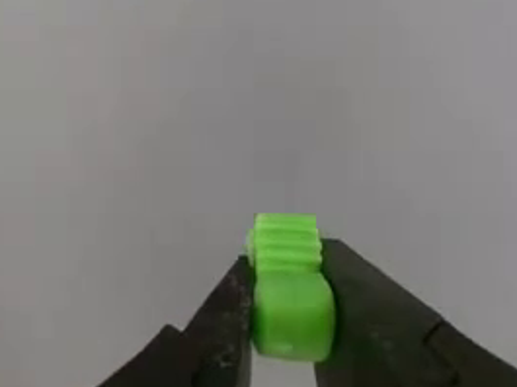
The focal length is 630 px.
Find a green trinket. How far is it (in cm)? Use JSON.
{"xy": [289, 286], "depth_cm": 8.7}
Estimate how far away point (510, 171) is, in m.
0.142
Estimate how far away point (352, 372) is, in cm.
6.6
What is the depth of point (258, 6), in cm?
13.2
